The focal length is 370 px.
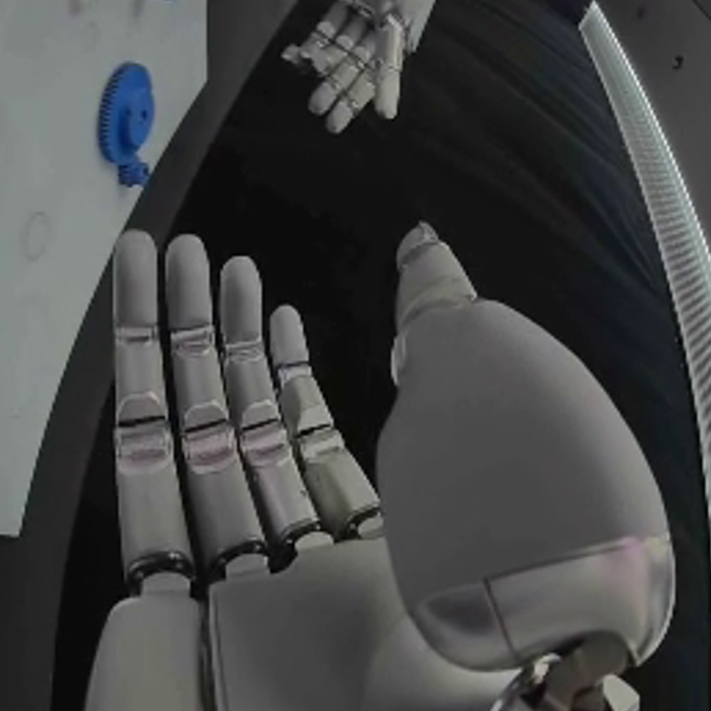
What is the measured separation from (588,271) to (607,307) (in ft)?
0.393

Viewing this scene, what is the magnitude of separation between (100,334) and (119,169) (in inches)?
4.97

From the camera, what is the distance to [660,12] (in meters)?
1.226

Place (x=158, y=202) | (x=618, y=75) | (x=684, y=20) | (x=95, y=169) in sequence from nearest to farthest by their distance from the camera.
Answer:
(x=95, y=169) → (x=158, y=202) → (x=684, y=20) → (x=618, y=75)

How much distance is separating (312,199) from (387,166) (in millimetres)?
251

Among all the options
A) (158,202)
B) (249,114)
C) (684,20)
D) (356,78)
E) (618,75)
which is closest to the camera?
(356,78)

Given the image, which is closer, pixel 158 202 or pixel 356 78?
pixel 356 78

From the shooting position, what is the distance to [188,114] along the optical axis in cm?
37.1

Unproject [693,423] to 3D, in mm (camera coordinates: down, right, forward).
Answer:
(227, 1209, 984)

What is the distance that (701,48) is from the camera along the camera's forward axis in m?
0.971

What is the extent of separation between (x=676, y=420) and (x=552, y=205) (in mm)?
763

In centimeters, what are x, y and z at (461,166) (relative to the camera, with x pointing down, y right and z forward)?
(-47.8, 33.1, 107.5)

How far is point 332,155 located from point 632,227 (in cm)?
129.4

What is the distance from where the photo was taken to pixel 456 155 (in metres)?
1.084

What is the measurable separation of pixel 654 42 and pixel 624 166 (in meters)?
0.685

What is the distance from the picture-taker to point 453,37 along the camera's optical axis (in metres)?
1.366

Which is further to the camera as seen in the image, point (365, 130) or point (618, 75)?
point (618, 75)

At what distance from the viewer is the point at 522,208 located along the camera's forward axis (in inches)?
42.99

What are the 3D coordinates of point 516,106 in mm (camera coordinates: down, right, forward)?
(-835, 664, 1307)

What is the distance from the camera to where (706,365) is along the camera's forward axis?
94.3 centimetres

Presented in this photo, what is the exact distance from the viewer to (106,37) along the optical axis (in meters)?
0.180

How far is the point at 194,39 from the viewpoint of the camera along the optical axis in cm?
30.6

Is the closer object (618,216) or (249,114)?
(249,114)
